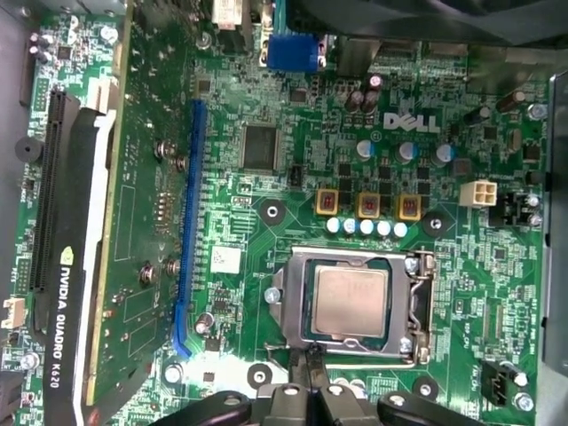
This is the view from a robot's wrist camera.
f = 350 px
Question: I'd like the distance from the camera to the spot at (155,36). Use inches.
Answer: 4.3in

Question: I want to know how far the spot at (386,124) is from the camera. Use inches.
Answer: 6.4in

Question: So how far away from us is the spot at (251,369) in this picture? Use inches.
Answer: 6.3in

